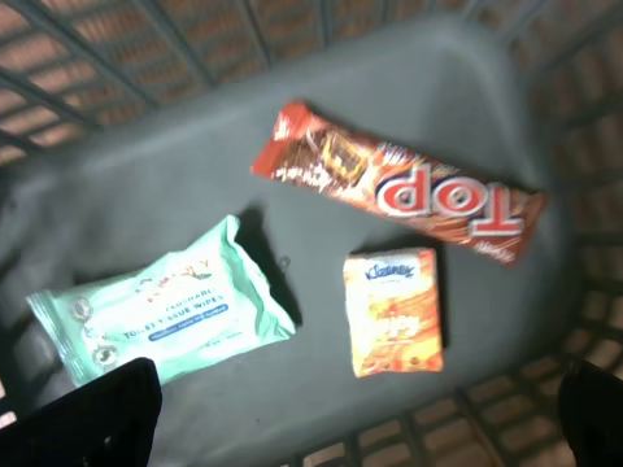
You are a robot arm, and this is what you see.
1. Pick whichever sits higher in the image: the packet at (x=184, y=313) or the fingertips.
the packet at (x=184, y=313)
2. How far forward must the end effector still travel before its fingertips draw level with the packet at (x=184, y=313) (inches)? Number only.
4.9
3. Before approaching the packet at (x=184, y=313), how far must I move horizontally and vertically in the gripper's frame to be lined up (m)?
left 0.098 and down 0.075
